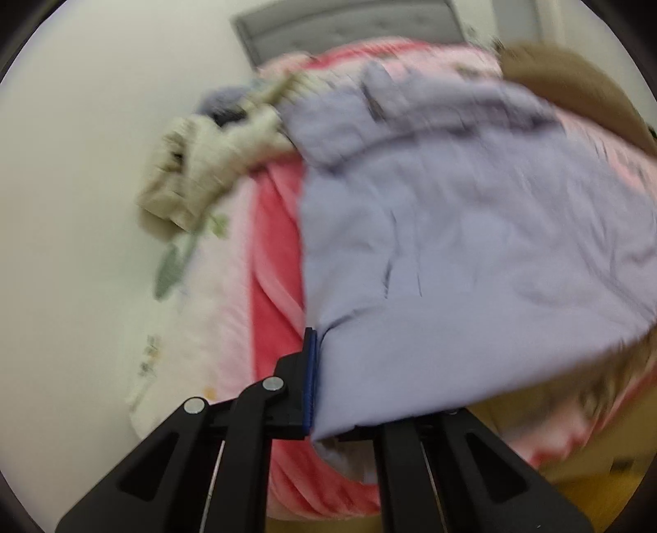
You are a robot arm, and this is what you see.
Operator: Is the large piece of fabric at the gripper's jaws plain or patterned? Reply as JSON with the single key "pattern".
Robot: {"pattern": "plain"}
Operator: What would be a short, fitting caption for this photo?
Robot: Gripper holding a garment over a bed
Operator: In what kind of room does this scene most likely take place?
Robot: A bedroom
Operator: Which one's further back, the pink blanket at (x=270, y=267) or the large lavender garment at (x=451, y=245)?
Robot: pink blanket
